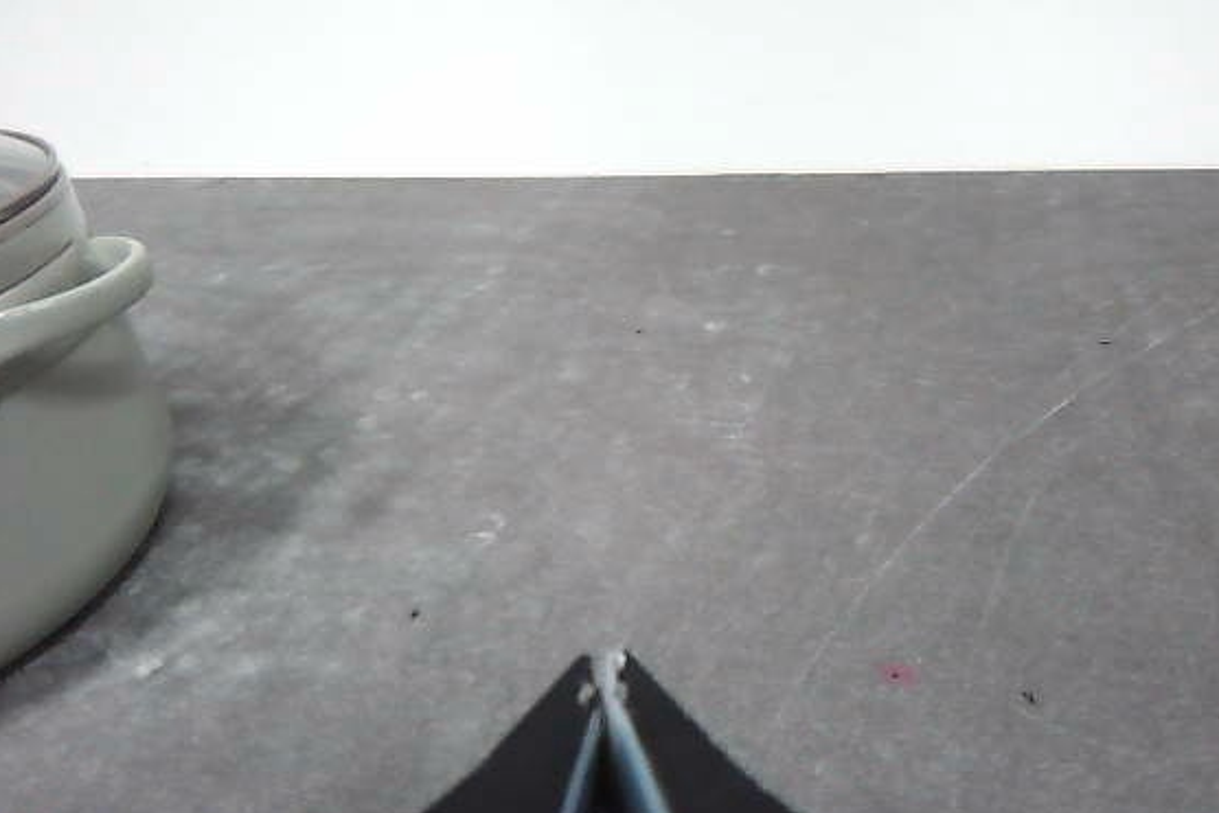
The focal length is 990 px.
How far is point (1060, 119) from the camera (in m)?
0.680
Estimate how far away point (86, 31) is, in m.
0.808
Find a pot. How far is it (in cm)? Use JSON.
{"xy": [7, 450], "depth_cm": 29.1}
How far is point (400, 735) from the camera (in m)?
0.293
